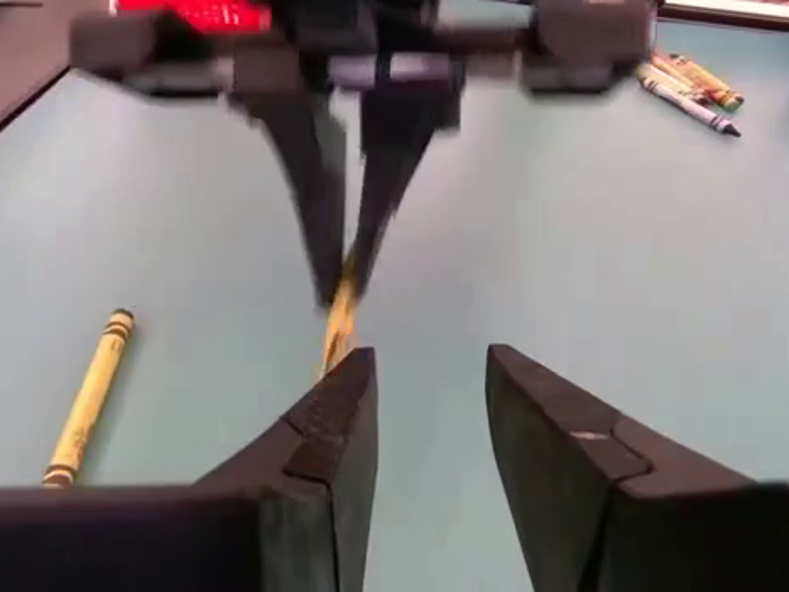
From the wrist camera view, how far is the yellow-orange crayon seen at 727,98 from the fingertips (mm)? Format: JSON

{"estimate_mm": 439}

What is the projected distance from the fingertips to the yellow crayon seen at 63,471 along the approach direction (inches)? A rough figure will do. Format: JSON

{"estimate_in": 2}

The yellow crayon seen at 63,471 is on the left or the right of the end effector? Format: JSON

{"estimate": "left"}

